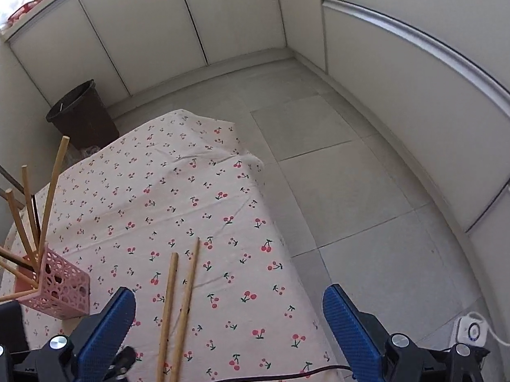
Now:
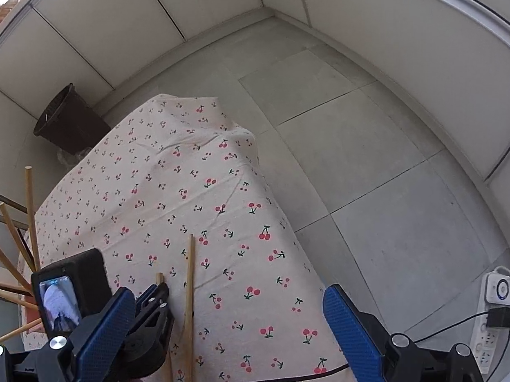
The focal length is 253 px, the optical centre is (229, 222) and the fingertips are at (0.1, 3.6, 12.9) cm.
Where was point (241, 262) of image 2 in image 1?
[242, 268]
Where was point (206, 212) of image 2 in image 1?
[214, 221]
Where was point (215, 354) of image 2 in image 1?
[205, 350]
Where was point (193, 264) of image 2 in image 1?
[195, 264]
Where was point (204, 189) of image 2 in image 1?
[214, 200]
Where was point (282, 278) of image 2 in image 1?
[278, 287]
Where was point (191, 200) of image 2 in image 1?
[201, 208]
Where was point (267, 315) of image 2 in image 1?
[260, 318]
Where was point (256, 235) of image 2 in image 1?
[258, 247]
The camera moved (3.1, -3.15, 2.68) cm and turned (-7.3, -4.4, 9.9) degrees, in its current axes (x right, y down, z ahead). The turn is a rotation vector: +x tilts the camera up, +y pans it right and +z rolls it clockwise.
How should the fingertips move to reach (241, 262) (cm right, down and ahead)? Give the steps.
Match in image 1: (242, 268)
Lens distortion: small
Without the rotation = (242, 268) rotated by (7.3, 4.4, -9.9) degrees = (266, 231)
Parallax in y = 231 - 262 = -31 px
Pixels from centre = 231 - 222 = 9 px
Depth = (focal length * move down - pixels from centre * move ahead) / parallax = (253 * (-3.15) - 9 * 2.68) / (-31) = (-796.95 - 24.12) / (-31) = -821.07 / (-31) = 26.5 cm
Right of the camera = (x - centre x) * depth / focal length = (241 - 229) * 26.5 / 253 = 1.3 cm
Down from the camera = (y - centre y) * depth / focal length = (262 - 222) * 26.5 / 253 = 4.2 cm
From the fingertips = (right, down, depth) - fingertips = (1.3, 4.2, 26.5) - (0.1, 3.6, 12.9) = (1.2, 0.6, 13.6) cm
Would closing now pinch that exact spot? no
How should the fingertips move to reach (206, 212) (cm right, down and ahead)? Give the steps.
Match in image 1: (214, 221)
Lens distortion: small
Without the rotation = (214, 221) rotated by (7.3, 4.4, -9.9) degrees = (231, 190)
Parallax in x = 231 - 206 = 25 px
Pixels from centre = 231 - 229 = 2 px
Depth = (focal length * move right - pixels from centre * move ahead) / parallax = (253 * 3.1 - 2 * 2.68) / 25 = (784.3 - 5.36) / 25 = 778.94 / 25 = 31.2 cm
Right of the camera = (x - centre x) * depth / focal length = (206 - 229) * 31.2 / 253 = -2.8 cm
Down from the camera = (y - centre y) * depth / focal length = (212 - 222) * 31.2 / 253 = -1.2 cm
From the fingertips = (right, down, depth) - fingertips = (-2.8, -1.2, 31.2) - (0.1, 3.6, 12.9) = (-2.9, -4.8, 18.3) cm
Would closing now pinch that exact spot? no
